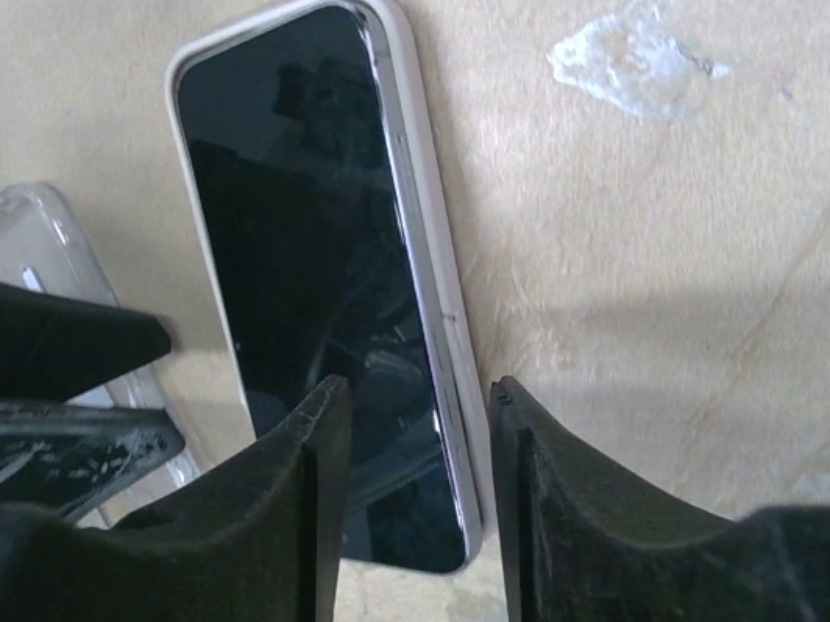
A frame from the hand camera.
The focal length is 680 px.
1. Is the closest approach of the TCP's axis to the phone at x=297, y=89 within 3 cm?
no
2. What is the depth gap between the gripper fingertips and the phone at x=297, y=89, along the approach direction only? I need it in centimetres. Roughly is fine.
7 cm
